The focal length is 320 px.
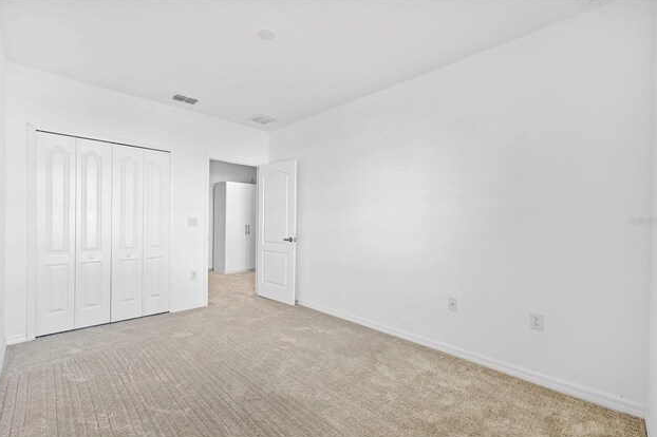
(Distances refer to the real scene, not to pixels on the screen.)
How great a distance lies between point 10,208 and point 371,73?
12.5 feet

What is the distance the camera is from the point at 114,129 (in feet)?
12.5

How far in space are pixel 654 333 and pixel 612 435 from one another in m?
0.66

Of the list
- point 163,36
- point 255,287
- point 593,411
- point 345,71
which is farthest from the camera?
point 255,287

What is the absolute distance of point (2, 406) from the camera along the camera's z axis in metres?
2.10

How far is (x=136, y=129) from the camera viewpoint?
13.1 ft

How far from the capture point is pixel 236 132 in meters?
4.99

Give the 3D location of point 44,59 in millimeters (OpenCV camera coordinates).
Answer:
(-2713, -1519, 3083)

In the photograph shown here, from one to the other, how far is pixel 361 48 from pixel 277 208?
9.12 ft

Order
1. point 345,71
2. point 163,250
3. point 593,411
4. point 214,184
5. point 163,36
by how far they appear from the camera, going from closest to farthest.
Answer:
point 593,411
point 163,36
point 345,71
point 163,250
point 214,184

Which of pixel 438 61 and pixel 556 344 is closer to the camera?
pixel 556 344

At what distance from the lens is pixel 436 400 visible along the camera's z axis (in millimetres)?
2241

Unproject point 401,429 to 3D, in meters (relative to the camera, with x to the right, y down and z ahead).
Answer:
(0.44, 1.27, 1.93)

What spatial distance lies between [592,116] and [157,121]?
453 centimetres

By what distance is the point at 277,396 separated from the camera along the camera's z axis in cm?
227

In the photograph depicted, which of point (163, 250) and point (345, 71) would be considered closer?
point (345, 71)

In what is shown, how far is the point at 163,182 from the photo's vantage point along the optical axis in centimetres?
425

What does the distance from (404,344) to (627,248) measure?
199 cm

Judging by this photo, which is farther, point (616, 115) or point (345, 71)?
point (345, 71)

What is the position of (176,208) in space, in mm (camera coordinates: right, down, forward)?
(-2064, -135, 4376)

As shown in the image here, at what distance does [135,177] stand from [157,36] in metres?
1.95

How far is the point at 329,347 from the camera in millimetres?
3163

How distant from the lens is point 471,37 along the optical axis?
2667 millimetres
